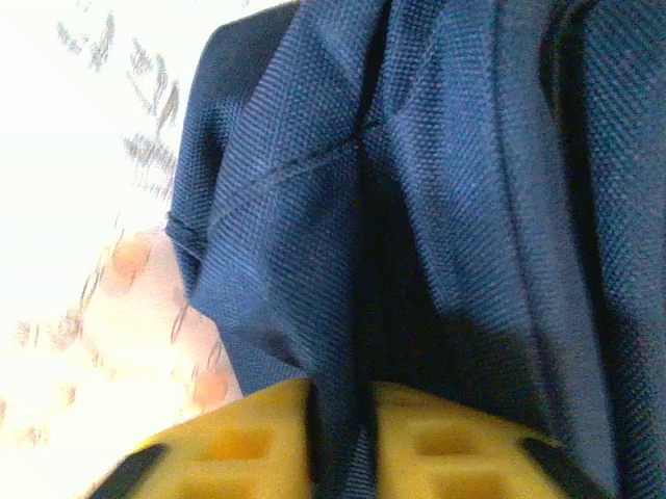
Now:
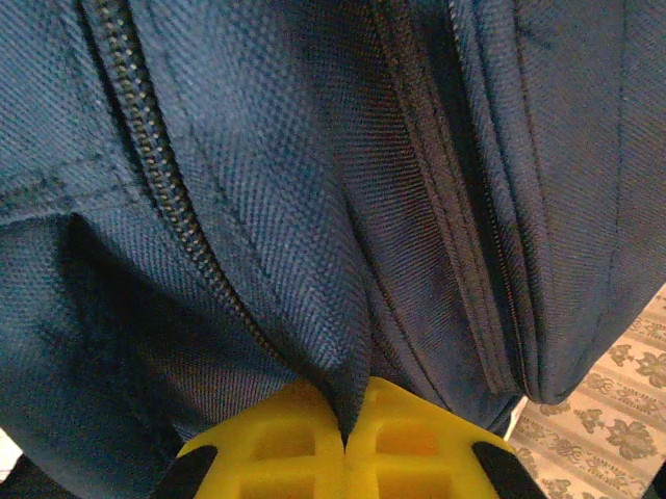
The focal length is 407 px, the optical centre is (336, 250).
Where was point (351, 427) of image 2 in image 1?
moved
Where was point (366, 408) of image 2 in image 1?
moved
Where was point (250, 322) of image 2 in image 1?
moved
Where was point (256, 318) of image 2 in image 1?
moved
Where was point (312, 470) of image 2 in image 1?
moved
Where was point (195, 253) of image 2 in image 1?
moved
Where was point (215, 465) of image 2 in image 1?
moved
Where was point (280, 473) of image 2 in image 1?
moved
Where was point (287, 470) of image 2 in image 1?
moved
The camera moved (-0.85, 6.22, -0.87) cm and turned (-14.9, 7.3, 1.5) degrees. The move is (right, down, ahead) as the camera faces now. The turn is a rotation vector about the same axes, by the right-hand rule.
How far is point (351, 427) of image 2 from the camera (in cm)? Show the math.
Match in image 1: it moved, so can't triangulate
Estimated depth ≈ 7.5 cm
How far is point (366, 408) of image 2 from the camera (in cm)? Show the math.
Match in image 1: it moved, so can't triangulate
Estimated depth ≈ 7.9 cm
